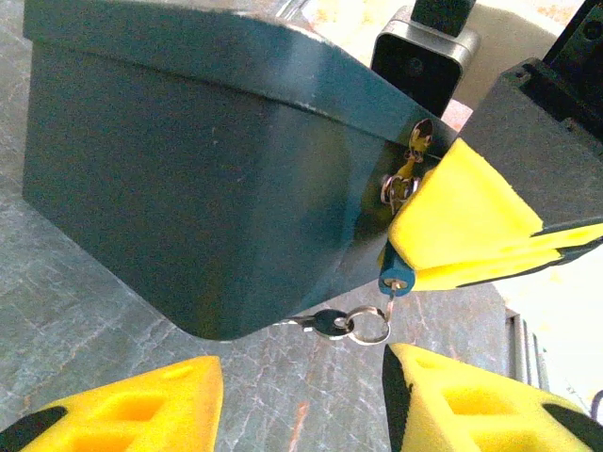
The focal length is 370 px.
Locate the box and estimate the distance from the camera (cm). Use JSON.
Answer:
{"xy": [188, 169], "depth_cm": 8.3}

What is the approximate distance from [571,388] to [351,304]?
0.60 meters

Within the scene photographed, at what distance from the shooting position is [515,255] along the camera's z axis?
0.12 meters

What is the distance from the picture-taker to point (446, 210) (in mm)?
110

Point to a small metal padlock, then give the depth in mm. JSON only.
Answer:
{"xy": [396, 270], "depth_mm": 116}

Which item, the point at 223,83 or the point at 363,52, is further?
the point at 363,52

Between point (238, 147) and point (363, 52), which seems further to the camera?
point (363, 52)

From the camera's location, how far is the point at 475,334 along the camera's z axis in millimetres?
449

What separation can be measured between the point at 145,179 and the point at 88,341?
8.8cm

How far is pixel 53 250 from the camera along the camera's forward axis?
0.498ft

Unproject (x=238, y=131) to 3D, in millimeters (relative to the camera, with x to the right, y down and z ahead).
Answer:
(-12, -19, 74)

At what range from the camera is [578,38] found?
120mm

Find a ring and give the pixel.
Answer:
(369, 325)

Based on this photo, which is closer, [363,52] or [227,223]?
[227,223]

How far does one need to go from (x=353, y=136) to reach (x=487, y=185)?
0.04 m

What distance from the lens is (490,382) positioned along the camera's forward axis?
0.231 feet

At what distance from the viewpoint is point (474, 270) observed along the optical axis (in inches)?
4.85

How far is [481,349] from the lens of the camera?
440mm

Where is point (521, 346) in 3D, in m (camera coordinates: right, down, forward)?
(0.346, 0.184, 0.566)

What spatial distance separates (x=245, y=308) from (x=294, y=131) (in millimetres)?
43
